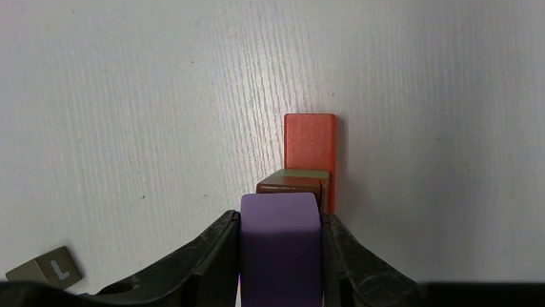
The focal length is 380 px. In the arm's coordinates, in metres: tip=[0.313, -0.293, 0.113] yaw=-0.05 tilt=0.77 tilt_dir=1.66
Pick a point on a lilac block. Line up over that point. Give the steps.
Lilac block: at (279, 257)
Going straight down, the gripper lands at: (282, 222)
Offset right in the picture ≈ 0.001 m
Offset up in the picture ≈ -0.009 m
Picture right, in the arm's axes = (cos(yaw), sin(yaw)) = (cos(-0.05), sin(-0.05)) = (0.999, -0.050)
Picture up, in the arm's axes = (-sin(yaw), cos(yaw)) = (0.050, 0.999)
Move = offset right * picture right + offset up * picture up = 0.001 * (0.999, -0.050) + (-0.009) * (0.050, 0.999) = (0.001, -0.009) m
Target = tip + move = (0.313, -0.293) + (0.001, -0.009) = (0.314, -0.302) m
Distance to move = sqrt(0.001^2 + (-0.009)^2) = 0.009 m
Lined up before the move (within 0.02 m)? 0.009 < 0.02, so yes
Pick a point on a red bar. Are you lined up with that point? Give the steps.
Red bar: at (311, 148)
Going straight down, the gripper lands at: (282, 222)
Offset right in the picture ≈ 0.004 m
Offset up in the picture ≈ 0.026 m
Picture right, in the arm's axes = (cos(yaw), sin(yaw)) = (cos(-0.05), sin(-0.05)) = (0.999, -0.050)
Picture up, in the arm's axes = (-sin(yaw), cos(yaw)) = (0.050, 0.999)
Move = offset right * picture right + offset up * picture up = 0.004 * (0.999, -0.050) + 0.026 * (0.050, 0.999) = (0.005, 0.026) m
Target = tip + move = (0.313, -0.293) + (0.005, 0.026) = (0.318, -0.267) m
Distance to move = sqrt(0.005^2 + 0.026^2) = 0.026 m
Lined up (within 0.02 m)? 0.026 >= 0.02, so no
